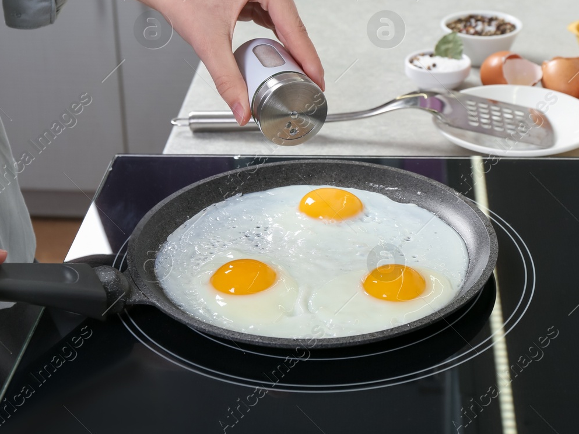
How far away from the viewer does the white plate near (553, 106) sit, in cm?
~123.3 centimetres
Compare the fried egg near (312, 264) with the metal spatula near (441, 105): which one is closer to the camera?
the fried egg
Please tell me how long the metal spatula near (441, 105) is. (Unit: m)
~0.349 metres
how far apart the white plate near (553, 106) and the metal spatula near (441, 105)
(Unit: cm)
~11.9 centimetres
